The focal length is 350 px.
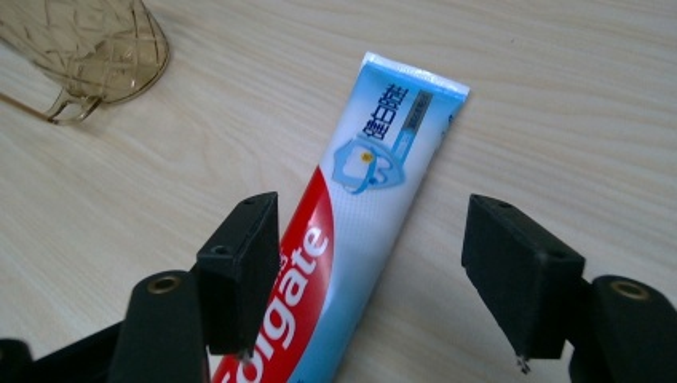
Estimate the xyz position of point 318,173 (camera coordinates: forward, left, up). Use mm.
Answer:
(153, 9, 8)

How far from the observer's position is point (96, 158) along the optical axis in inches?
8.18

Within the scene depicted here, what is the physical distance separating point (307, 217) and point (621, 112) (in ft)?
0.535

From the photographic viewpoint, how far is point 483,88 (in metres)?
0.188

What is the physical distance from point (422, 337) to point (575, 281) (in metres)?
0.089

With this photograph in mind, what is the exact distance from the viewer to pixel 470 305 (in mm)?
146

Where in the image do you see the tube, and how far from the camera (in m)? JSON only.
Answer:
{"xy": [363, 216], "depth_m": 0.141}

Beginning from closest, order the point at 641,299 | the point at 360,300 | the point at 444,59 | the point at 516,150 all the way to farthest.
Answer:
the point at 641,299 → the point at 360,300 → the point at 516,150 → the point at 444,59

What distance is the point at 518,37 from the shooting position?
0.198 metres

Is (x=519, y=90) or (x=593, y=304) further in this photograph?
(x=519, y=90)

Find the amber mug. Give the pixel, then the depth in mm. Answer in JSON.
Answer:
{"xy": [88, 48], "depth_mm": 186}

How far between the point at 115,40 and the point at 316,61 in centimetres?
11.4

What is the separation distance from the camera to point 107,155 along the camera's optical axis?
0.208m

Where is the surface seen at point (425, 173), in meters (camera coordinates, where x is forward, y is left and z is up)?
(0.162, -0.041, 0.008)

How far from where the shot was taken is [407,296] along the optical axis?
0.495ft

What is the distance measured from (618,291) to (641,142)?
14.1 cm

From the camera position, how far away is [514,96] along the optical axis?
0.600 feet

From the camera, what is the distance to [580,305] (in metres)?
0.068

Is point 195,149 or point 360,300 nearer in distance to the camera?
point 360,300
